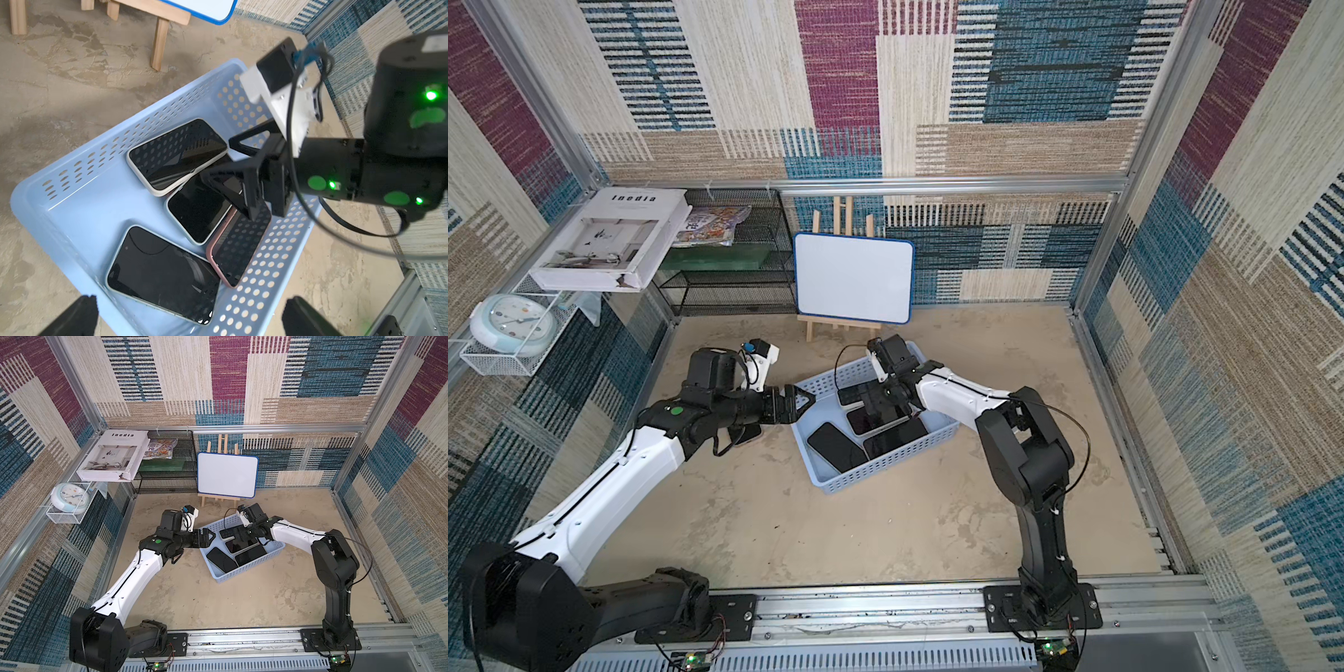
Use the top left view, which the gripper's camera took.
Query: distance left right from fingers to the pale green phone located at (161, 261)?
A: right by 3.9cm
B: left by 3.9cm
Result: B
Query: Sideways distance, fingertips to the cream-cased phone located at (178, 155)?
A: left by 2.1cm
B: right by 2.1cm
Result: A
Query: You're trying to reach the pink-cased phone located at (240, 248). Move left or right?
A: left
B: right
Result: B
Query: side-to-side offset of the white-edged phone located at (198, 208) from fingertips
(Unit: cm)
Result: right by 0.7cm
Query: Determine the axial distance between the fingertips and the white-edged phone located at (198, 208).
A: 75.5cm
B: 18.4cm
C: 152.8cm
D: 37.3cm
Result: B
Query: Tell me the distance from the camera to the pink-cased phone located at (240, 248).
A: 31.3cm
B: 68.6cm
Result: A
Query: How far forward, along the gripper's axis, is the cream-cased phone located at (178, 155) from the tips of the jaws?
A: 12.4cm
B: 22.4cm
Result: B
